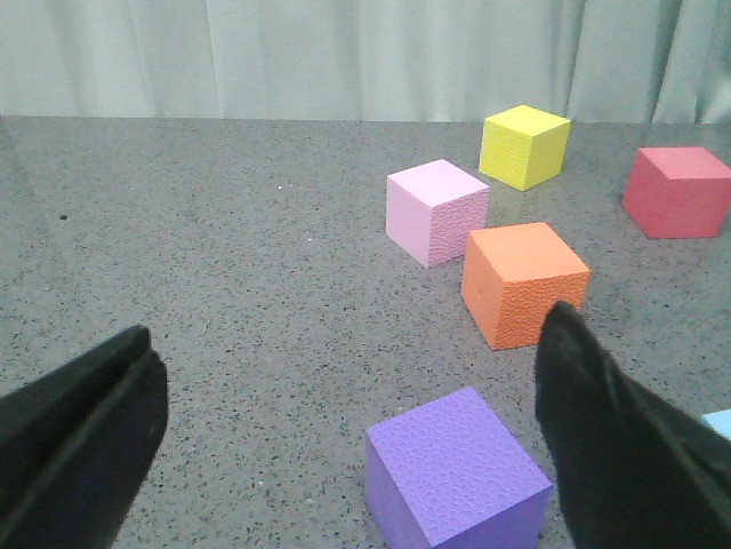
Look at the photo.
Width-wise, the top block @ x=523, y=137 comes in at 3.4 in.
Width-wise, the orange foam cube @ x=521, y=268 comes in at 3.6 in.
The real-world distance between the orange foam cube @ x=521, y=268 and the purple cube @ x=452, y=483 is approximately 6.4 in.
